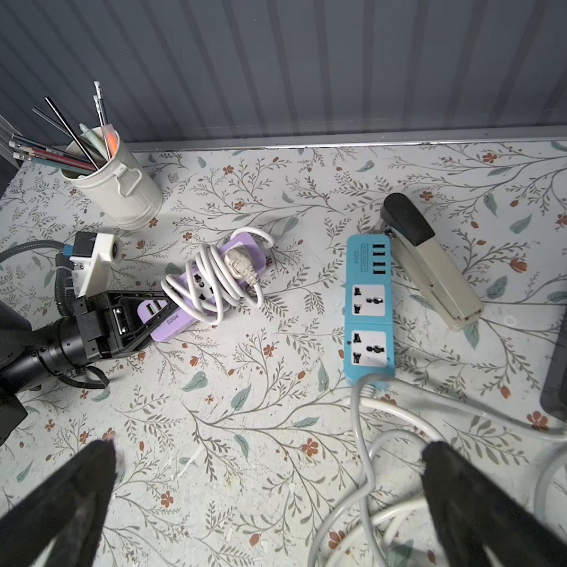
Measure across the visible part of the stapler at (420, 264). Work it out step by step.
True span ≈ 4.9 cm
Endpoints: (407, 274), (443, 250)
Span in the image = √((443 − 407)² + (274 − 250)²) = 43 px
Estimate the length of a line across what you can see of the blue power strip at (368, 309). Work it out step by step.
True span ≈ 4.9 cm
Endpoints: (345, 309), (392, 309)
Span in the image = 392 − 345 = 47 px
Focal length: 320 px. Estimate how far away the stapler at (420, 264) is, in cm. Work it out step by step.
Distance from the camera = focal length × true span ÷ span in the image = 320 × 4.9 ÷ 43 = 36.5 cm
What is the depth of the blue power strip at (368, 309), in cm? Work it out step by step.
Distance from the camera = focal length × true span ÷ span in the image = 320 × 4.9 ÷ 47 = 33.4 cm
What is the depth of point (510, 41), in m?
0.356
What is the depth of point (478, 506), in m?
0.071
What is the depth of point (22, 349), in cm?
31.7
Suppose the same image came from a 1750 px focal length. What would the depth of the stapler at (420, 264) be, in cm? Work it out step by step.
Distance from the camera = focal length × true span ÷ span in the image = 1750 × 4.9 ÷ 43 = 199.4 cm
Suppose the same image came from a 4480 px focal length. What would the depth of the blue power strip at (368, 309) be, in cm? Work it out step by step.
Distance from the camera = focal length × true span ÷ span in the image = 4480 × 4.9 ÷ 47 = 467.1 cm
